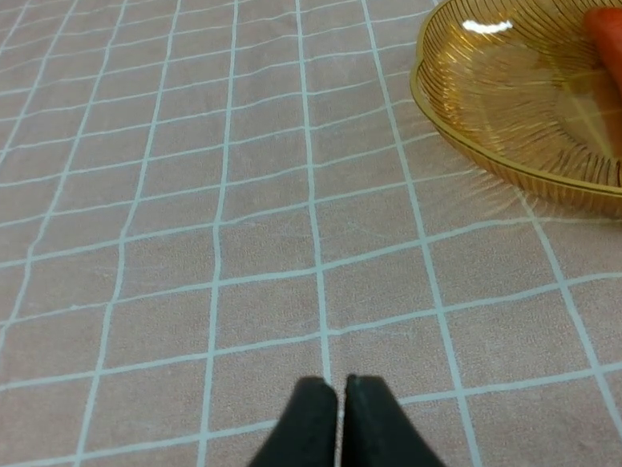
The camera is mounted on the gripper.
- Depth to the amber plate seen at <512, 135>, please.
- 35.3 cm.
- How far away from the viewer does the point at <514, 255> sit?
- 29.7 cm.
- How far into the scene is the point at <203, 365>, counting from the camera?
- 28.6 cm.
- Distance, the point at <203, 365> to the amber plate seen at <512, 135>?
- 18.5 cm.
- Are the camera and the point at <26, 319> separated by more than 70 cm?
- No.
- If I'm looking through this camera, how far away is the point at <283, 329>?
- 29.2 cm.
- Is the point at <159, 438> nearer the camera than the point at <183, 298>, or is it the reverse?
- The point at <159, 438>.
